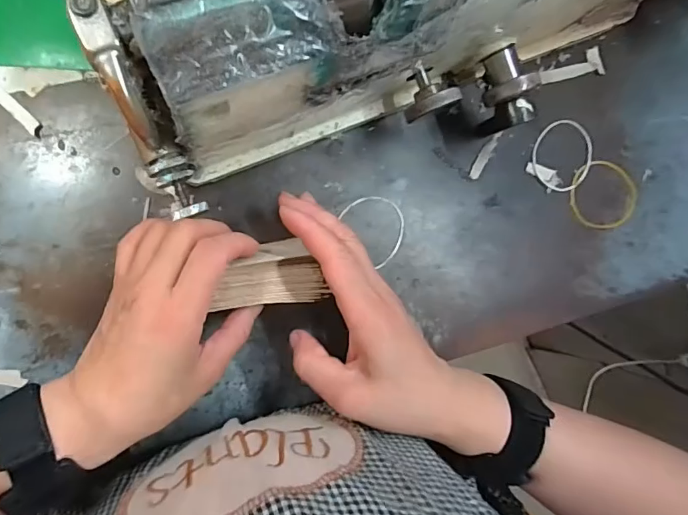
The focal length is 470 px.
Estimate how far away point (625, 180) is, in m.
0.360
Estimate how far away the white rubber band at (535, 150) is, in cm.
35.6
